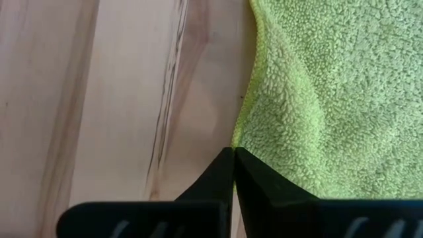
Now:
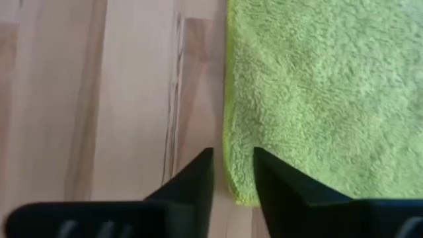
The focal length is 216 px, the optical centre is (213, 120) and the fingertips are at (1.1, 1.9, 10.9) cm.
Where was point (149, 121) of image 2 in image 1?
[140, 103]
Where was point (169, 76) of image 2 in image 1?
[167, 54]
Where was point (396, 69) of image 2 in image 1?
[415, 82]
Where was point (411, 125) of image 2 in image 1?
[421, 143]
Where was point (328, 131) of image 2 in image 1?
[339, 142]
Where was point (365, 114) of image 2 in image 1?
[378, 127]
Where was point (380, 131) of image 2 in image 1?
[390, 147]
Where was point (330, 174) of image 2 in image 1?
[338, 187]
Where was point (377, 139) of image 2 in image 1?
[386, 155]
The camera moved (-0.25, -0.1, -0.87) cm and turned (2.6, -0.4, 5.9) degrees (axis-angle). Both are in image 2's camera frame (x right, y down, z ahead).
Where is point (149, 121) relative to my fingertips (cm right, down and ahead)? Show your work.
In image 1: (140, 103)
Lens distortion: small
Without the rotation = (140, 103) rotated by (-2.6, 0.4, -5.9) degrees = (141, 120)
Shift in x = 141 - 149 = -8 px, too small to triangulate
Estimated depth ≈ 11.7 cm
Right of the camera = (x - centre x) × depth / focal length = (149 - 213) × 11.7 / 216 = -3.5 cm
Down from the camera = (y - centre y) × depth / focal length = (121 - 120) × 11.7 / 216 = 0.1 cm
From the fingertips = (right, down, depth) - fingertips = (-3.5, 0.1, 11.7) - (1.1, 1.9, 10.9) = (-4.6, -1.8, 0.8) cm
If I closed now, would that point be between the fingertips? maybe
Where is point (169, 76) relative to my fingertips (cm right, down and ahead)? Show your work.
In image 1: (167, 54)
Lens distortion: small
Without the rotation = (167, 54) rotated by (-2.6, 0.4, -5.9) degrees = (163, 70)
Shift in x = 163 - 169 = -6 px, too small to triangulate
Estimated depth ≈ 12.0 cm
Right of the camera = (x - centre x) × depth / focal length = (169 - 213) × 12.0 / 216 = -2.4 cm
Down from the camera = (y - centre y) × depth / focal length = (76 - 120) × 12.0 / 216 = -2.4 cm
From the fingertips = (right, down, depth) - fingertips = (-2.4, -2.4, 12.0) - (1.1, 1.9, 10.9) = (-3.5, -4.3, 1.1) cm
If I closed now, would that point be between the fingertips? no
